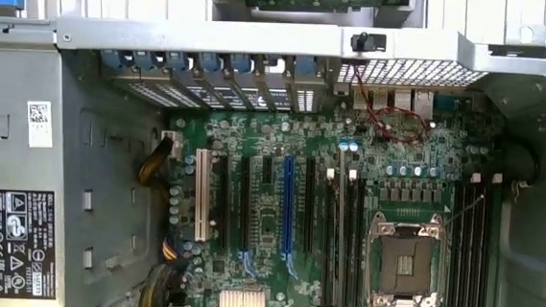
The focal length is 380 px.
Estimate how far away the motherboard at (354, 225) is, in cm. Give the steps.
Actual size ≈ 31.8 cm
Edges: (168, 223), (495, 227)
Apparent size = √((495 - 168)² + (227 - 223)²) = 327 px
Depth = focal length · actual size / apparent size = 380 · 31.8 / 327 = 37.0 cm
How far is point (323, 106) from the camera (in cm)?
36.0
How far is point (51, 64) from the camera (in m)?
0.21
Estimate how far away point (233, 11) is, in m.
0.35
